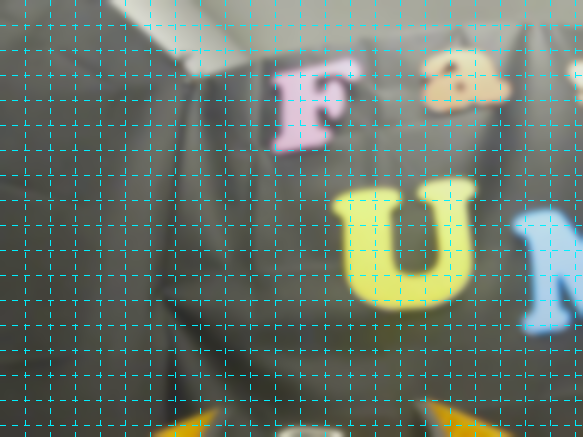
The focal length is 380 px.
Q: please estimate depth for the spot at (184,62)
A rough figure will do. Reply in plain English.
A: In this image, the depth of the spot at (184,62) is roughly 53 inches.
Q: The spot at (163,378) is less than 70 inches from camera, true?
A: Yes.
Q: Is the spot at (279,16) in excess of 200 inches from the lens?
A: No.
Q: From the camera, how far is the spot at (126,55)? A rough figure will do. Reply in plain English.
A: In this image, the depth of the spot at (126,55) is roughly 39 inches.
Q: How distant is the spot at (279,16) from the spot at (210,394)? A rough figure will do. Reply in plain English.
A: distance from the spot at (210,394) to the spot at (279,16) is roughly 96 inches
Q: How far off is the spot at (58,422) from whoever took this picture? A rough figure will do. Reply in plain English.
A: From where the picture was taken, the spot at (58,422) is about 22 inches away.
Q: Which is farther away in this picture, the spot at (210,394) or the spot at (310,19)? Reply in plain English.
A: Comparing the spot at (210,394) with the spot at (310,19), the object at greater depth is the spot at (310,19).
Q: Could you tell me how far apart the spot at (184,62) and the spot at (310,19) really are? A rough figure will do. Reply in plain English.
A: The estimated distance from the spot at (310,19) to the spot at (184,62) is 50 inches.
